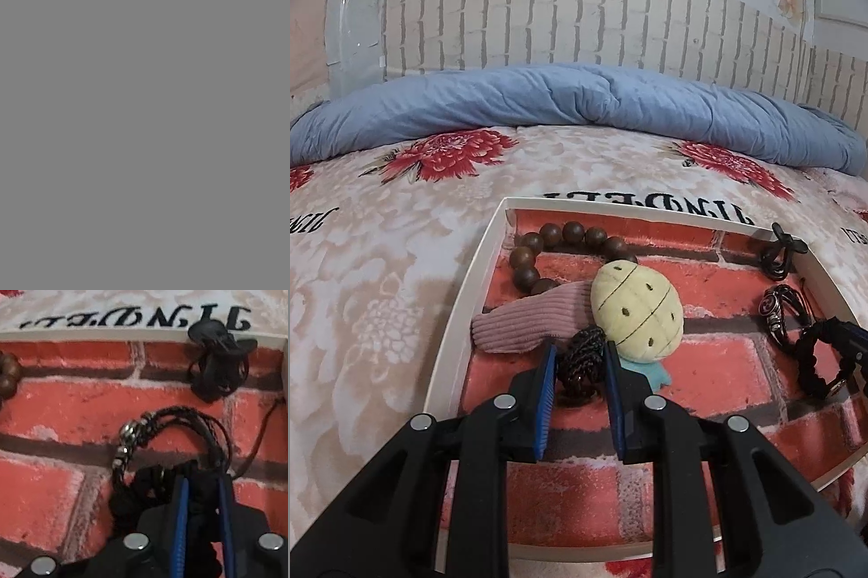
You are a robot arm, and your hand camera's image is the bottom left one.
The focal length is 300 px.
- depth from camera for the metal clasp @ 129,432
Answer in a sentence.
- That's 17.7 cm.
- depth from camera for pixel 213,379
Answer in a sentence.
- That's 19.6 cm.
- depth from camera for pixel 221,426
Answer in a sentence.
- That's 18.5 cm.
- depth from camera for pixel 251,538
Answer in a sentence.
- That's 7.8 cm.
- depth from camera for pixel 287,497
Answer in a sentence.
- That's 15.3 cm.
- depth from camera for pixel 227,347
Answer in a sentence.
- That's 18.5 cm.
